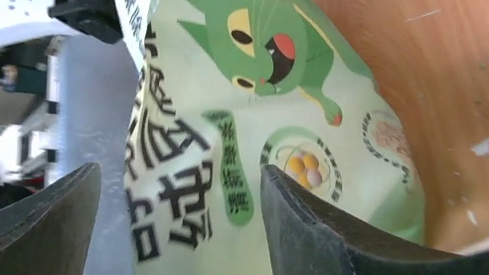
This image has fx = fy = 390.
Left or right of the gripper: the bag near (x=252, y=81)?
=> Right
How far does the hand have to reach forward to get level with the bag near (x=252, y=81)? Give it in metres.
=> Approx. 0.05 m
